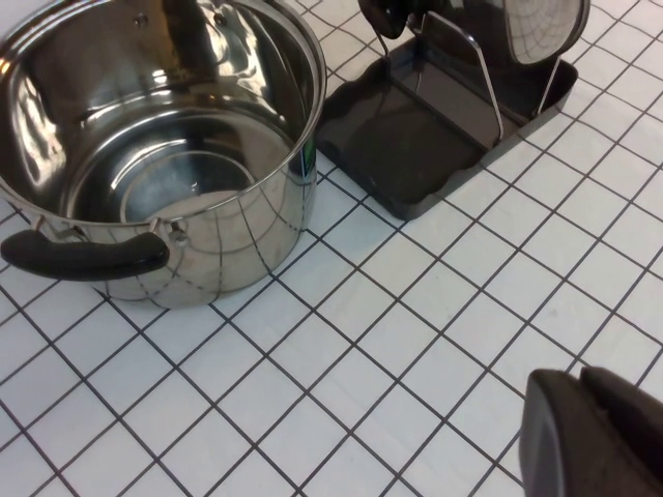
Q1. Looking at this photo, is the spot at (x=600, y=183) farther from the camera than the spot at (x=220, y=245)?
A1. yep

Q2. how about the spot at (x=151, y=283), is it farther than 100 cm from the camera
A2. nope

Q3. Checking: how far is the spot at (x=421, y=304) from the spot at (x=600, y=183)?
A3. 19.3 cm

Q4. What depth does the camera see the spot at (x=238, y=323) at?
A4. 46.9 cm

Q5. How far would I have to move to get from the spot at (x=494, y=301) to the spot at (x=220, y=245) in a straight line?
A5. 21.0 cm

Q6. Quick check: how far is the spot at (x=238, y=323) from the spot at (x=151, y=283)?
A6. 7.1 cm

